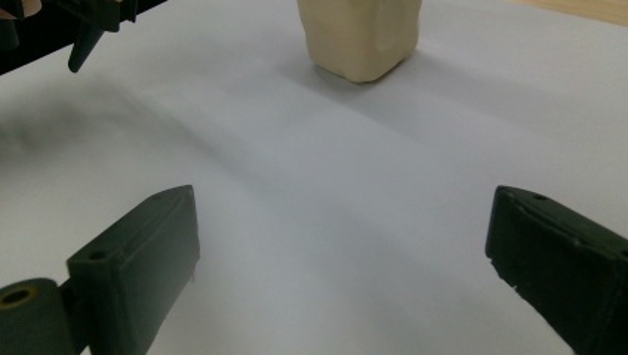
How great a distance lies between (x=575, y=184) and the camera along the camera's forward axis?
18.8 cm

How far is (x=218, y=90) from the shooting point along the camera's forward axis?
0.311 metres

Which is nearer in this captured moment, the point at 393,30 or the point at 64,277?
the point at 64,277

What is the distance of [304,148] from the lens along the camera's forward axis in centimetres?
24.5

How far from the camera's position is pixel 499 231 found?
87mm

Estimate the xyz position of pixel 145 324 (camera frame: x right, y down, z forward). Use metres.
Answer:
(-0.034, 0.030, 0.066)

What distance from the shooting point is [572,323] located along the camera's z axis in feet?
0.220

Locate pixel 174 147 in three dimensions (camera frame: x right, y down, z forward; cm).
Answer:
(-11.8, -2.5, 27.1)

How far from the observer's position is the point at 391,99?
0.857ft

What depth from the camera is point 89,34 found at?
0.787ft

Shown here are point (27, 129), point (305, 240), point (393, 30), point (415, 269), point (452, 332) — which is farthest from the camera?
point (27, 129)

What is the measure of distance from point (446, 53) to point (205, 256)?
0.852 ft

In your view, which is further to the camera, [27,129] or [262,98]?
[27,129]

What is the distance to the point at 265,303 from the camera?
6.95 inches

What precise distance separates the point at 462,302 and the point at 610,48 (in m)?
0.251

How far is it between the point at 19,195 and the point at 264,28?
28.7cm

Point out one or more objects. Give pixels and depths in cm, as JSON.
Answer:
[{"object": "tabletop", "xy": [296, 169], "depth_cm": 23.3}]

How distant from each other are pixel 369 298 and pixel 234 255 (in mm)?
85
